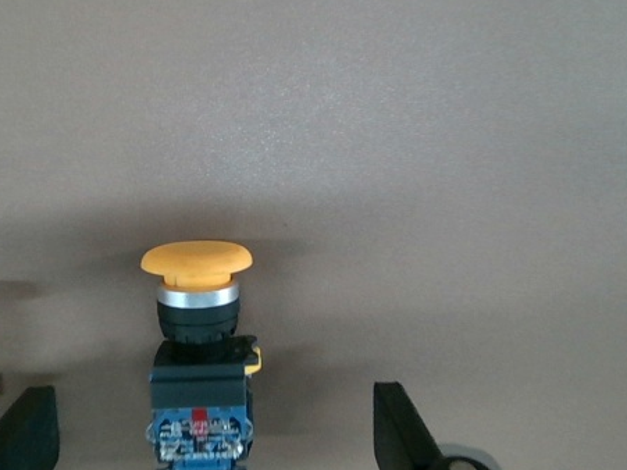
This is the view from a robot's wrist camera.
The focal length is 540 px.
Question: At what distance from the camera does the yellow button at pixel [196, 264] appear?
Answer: 7.5 inches

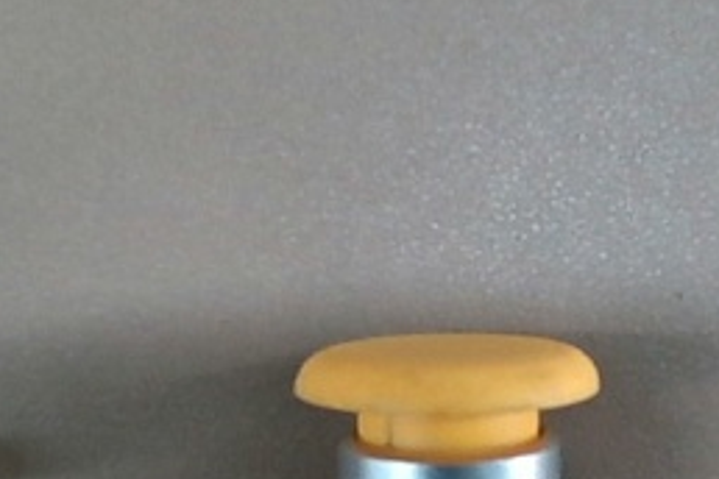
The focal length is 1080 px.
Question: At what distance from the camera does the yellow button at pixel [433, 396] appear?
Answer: 5.5 inches

